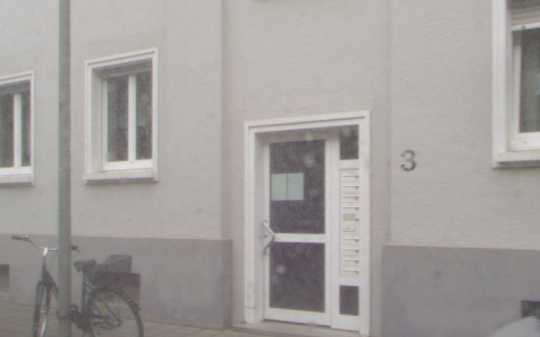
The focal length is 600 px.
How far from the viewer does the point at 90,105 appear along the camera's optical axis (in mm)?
8241

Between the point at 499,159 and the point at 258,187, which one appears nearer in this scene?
the point at 499,159

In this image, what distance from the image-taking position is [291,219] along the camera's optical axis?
6.88 meters

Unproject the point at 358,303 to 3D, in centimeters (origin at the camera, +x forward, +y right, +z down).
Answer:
(636, 95, 139)

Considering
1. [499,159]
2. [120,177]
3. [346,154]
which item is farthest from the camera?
[120,177]

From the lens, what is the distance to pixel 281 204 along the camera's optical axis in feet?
23.0

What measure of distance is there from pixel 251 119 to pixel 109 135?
7.83 ft

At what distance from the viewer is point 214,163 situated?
23.3ft

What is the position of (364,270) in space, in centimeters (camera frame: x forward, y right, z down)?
(620, 99, 102)

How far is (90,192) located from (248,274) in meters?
2.70

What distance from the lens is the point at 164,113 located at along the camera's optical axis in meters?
7.53

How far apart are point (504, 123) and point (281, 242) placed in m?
2.75

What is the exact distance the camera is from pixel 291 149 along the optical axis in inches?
273

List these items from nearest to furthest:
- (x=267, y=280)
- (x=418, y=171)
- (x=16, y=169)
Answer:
(x=418, y=171) < (x=267, y=280) < (x=16, y=169)

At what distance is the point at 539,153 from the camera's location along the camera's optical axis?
17.5ft

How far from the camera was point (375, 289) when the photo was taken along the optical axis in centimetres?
609

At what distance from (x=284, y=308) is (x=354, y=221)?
134 centimetres

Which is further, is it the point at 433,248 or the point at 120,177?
the point at 120,177

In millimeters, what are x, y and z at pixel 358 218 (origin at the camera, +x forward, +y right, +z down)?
(6467, 952, 520)

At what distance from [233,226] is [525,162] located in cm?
329

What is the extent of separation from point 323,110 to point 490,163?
185 centimetres

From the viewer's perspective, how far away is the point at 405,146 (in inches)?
233

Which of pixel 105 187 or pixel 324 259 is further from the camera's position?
pixel 105 187
